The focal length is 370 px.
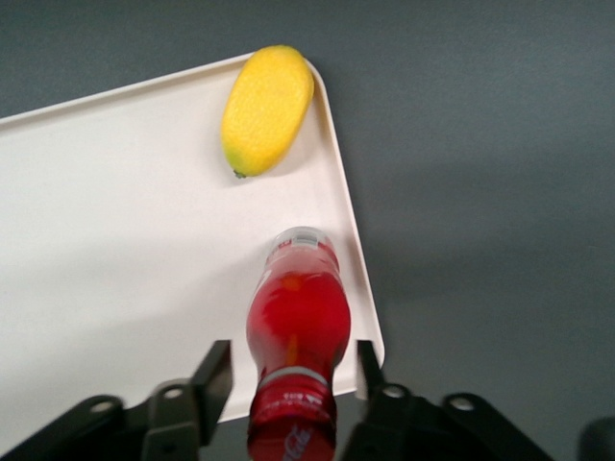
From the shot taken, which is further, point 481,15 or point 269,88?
point 481,15

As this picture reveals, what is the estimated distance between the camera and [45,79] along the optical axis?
0.260 metres

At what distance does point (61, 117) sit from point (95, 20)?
0.072 meters

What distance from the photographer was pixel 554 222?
29.3cm

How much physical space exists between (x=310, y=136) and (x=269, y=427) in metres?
0.205

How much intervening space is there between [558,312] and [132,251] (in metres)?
0.353

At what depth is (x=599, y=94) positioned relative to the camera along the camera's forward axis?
0.274m

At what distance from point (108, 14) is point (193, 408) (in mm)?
270

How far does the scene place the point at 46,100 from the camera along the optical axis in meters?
0.263

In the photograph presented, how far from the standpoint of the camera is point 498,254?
0.297 metres

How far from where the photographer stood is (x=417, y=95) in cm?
27.0

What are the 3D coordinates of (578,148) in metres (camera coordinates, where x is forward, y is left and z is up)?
(0.282, -0.204, 0.064)

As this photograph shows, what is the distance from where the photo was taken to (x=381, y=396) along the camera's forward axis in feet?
0.338

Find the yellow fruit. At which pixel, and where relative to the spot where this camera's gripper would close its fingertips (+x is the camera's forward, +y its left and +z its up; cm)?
(267,109), offset (6.8, 1.7, 12.6)

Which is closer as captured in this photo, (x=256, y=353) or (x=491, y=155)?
(x=256, y=353)

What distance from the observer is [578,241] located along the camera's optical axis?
0.975 ft

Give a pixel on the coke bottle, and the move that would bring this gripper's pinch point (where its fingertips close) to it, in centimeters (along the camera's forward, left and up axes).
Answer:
(297, 330), offset (-0.1, -0.4, 1.2)

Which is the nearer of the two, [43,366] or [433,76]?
[433,76]

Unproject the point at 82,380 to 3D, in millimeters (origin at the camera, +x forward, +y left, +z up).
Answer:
(309, 194, -126)
